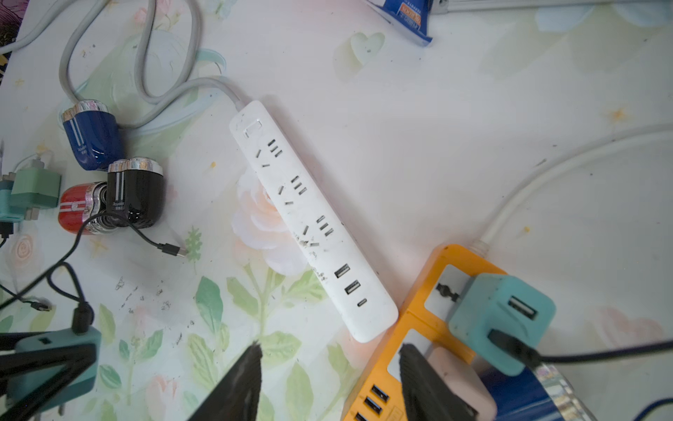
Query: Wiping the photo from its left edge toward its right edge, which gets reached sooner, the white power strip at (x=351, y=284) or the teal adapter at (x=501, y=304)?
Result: The white power strip.
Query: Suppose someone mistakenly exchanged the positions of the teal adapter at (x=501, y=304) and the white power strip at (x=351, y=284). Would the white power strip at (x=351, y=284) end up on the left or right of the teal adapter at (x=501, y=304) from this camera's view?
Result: Right.
